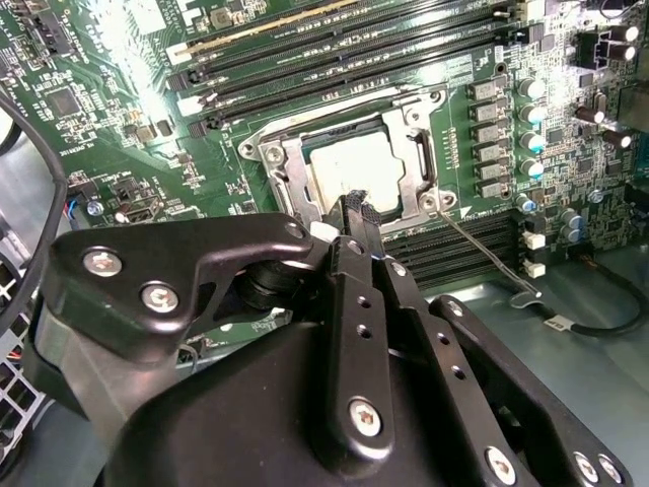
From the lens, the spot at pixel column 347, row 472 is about 2.5 inches away.
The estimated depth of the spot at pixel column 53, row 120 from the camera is 7.4 inches.
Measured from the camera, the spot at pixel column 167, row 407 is 2.4 inches away.
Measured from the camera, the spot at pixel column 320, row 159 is 7.7 inches away.
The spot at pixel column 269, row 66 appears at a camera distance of 7.0 inches.
